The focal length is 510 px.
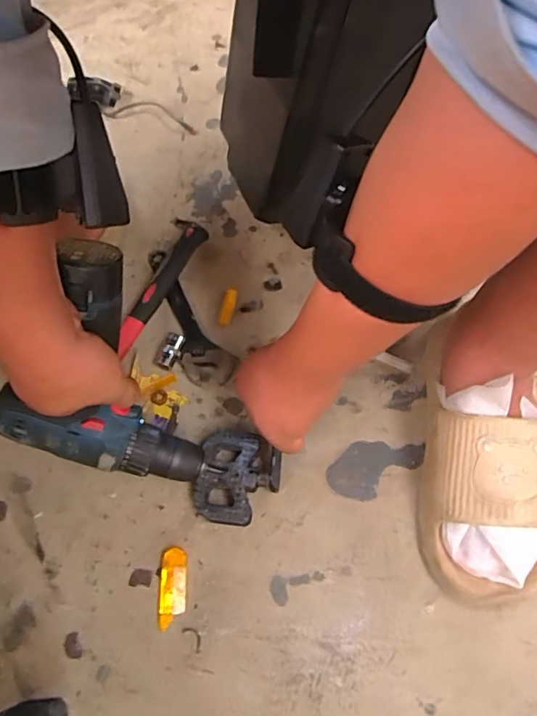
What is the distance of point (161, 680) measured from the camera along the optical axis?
42.7 cm

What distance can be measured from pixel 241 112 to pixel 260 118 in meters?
0.048

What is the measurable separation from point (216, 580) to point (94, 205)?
0.338 meters

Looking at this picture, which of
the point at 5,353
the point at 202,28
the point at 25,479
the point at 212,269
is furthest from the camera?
the point at 202,28

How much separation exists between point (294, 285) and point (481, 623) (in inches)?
15.67

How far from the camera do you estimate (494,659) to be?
42.5cm

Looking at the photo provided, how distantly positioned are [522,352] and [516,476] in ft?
0.366

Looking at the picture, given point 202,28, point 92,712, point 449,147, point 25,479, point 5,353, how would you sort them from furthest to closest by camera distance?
point 202,28 → point 25,479 → point 92,712 → point 5,353 → point 449,147

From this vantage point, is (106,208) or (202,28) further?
(202,28)

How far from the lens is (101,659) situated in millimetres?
436

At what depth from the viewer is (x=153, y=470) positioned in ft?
1.478

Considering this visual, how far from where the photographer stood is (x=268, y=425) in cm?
42.5

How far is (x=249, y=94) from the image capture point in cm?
52.3

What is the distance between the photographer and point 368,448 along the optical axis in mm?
512

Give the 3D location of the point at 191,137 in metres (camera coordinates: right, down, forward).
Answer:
(-0.113, -0.321, 0.742)

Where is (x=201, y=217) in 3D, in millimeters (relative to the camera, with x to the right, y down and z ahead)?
(-88, -184, 667)

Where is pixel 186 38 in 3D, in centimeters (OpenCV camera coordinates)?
(-14.0, -54.6, 87.1)

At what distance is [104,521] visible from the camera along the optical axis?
0.491 meters

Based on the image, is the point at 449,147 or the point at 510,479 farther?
the point at 510,479

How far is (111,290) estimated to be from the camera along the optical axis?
0.367 metres

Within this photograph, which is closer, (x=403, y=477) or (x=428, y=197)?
(x=428, y=197)

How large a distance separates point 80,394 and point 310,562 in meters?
0.259

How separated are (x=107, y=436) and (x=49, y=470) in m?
0.127
